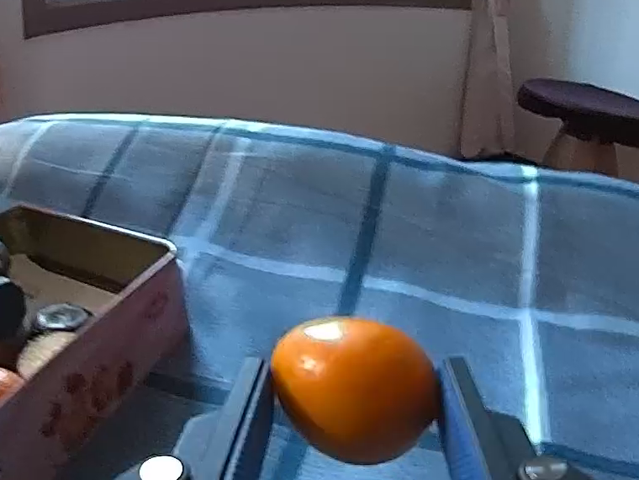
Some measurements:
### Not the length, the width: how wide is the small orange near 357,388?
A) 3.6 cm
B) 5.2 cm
A

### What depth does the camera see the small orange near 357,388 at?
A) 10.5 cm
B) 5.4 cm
A

